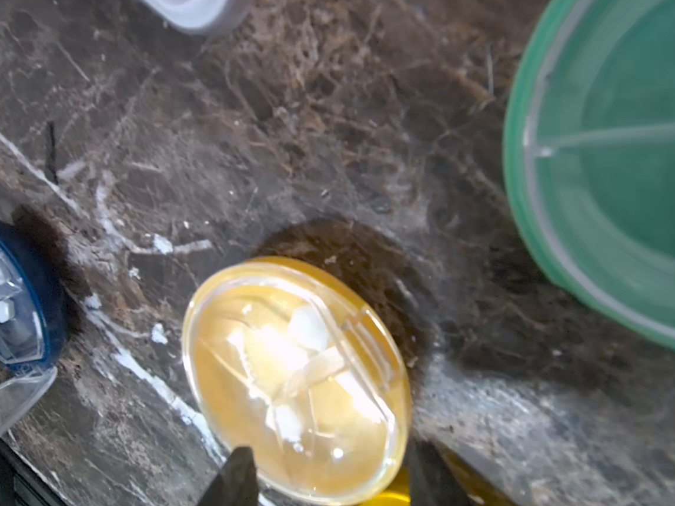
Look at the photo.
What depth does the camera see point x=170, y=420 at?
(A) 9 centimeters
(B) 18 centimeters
(B)

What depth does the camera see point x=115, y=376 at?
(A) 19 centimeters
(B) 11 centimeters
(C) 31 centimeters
(A)

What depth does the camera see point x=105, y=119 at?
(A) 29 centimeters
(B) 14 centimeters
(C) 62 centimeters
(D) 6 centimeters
(B)

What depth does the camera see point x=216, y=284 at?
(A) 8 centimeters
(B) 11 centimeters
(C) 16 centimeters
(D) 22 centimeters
(B)

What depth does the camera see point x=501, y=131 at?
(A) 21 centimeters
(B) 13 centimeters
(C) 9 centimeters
(C)

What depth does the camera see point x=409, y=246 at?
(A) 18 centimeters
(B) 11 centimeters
(B)

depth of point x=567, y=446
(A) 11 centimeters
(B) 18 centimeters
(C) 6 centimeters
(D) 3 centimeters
(A)

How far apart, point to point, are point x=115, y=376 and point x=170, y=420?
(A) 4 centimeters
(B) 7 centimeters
(A)

